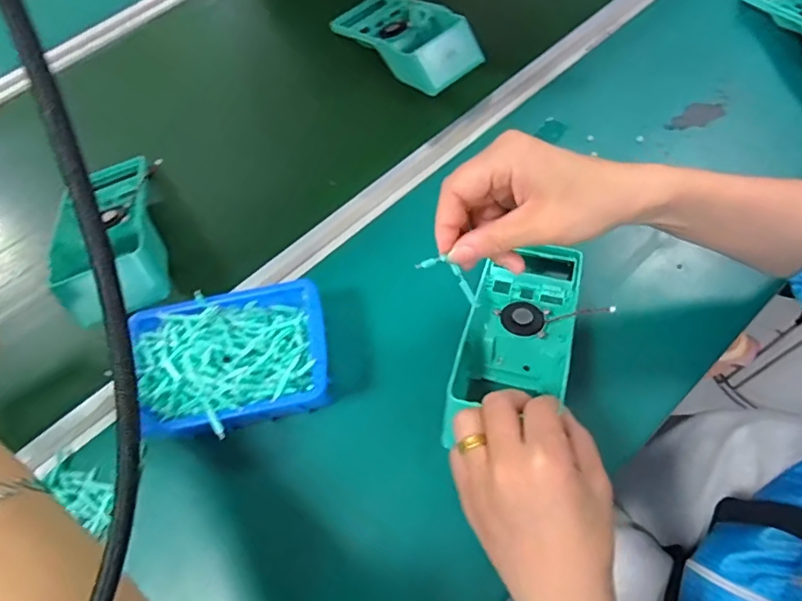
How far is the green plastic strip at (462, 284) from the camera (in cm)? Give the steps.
Edge pixels: (417, 263), (475, 303)
Real span ≈ 4.6 cm
Span in pixels = sqrt((475 - 417)^2 + (303 - 263)^2) = 70 px
Focal length ≈ 530 px
Distance = focal length * real span / span in pixels = 530 * 4.6 / 70 = 34.8 cm
